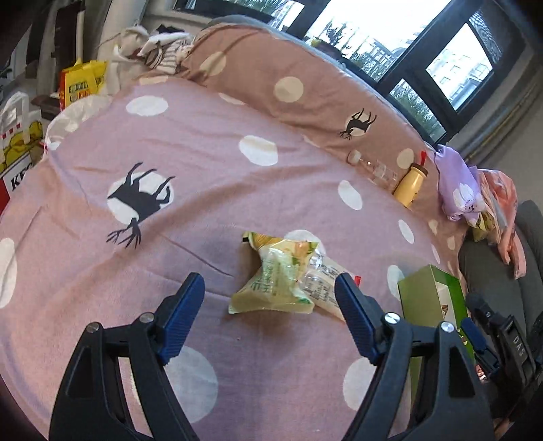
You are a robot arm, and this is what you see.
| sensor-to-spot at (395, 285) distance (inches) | 12 |
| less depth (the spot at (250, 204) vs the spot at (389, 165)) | spot at (250, 204) |
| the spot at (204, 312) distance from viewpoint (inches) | 6 |
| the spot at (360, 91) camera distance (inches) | 17 |
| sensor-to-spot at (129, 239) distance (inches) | 6 |
